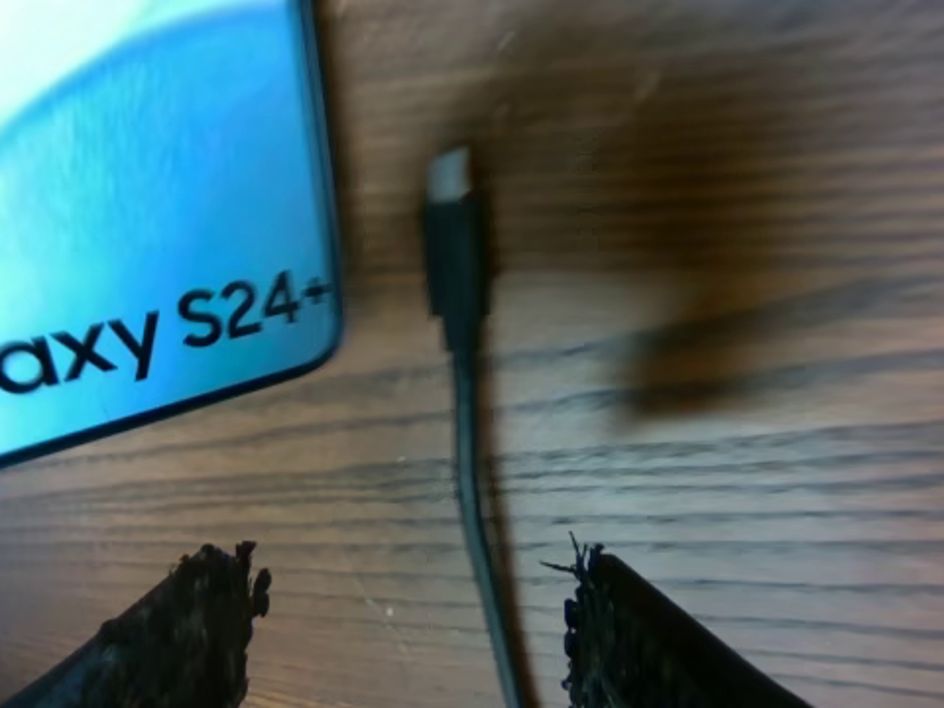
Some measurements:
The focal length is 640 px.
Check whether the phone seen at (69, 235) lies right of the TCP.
no
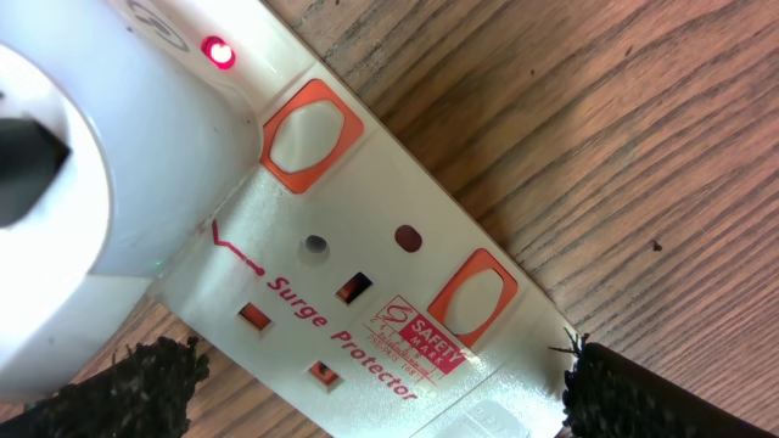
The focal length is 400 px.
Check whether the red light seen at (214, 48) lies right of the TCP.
no
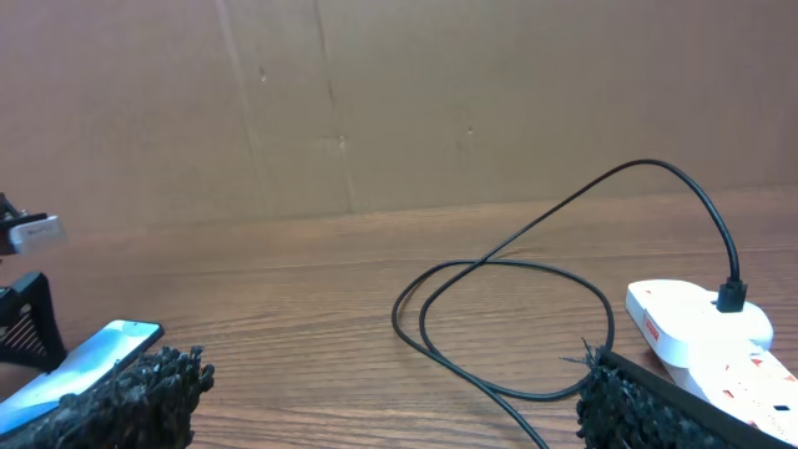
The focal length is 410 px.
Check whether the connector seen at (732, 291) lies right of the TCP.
yes
